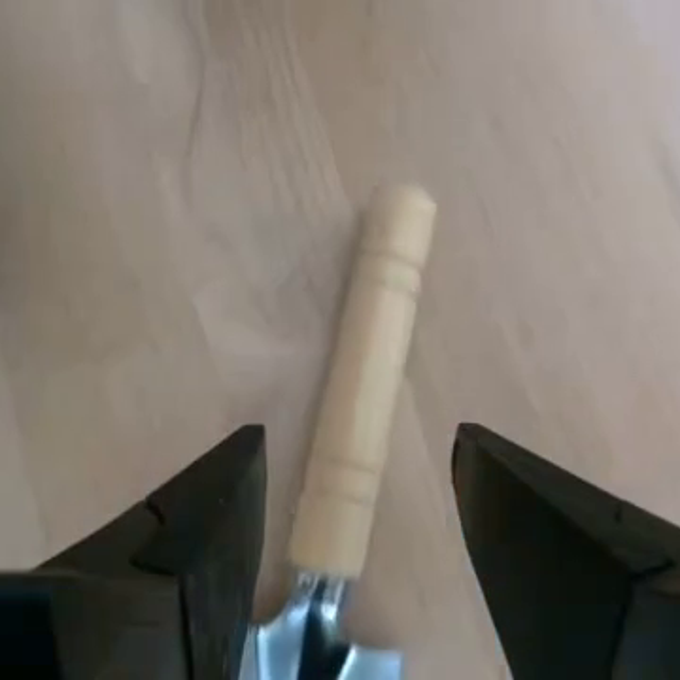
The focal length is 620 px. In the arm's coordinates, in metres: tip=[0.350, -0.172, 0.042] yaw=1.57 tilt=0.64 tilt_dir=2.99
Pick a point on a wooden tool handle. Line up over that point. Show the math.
Wooden tool handle: pixel (329, 539)
Spot straight below the gripper: (318, 466)
Offset right in the picture ~ 0.002 m
Offset up in the picture ~ -0.018 m
Picture right, in the arm's axes = (cos(yaw), sin(yaw)) = (cos(1.57), sin(1.57)) = (0.001, 1.000)
Picture up, in the arm's axes = (-sin(yaw), cos(yaw)) = (-1.000, 0.001)
Move = offset right * picture right + offset up * picture up = 0.002 * (0.001, 1.000) + (-0.018) * (-1.000, 0.001) = (0.018, 0.002) m
Target = tip + move = (0.350, -0.172) + (0.018, 0.002) = (0.368, -0.170) m
Length of the move = sqrt(0.018**2 + 0.002**2) = 0.018 m
Lined up before moving (within 0.02 m)? 0.018 < 0.02, so yes
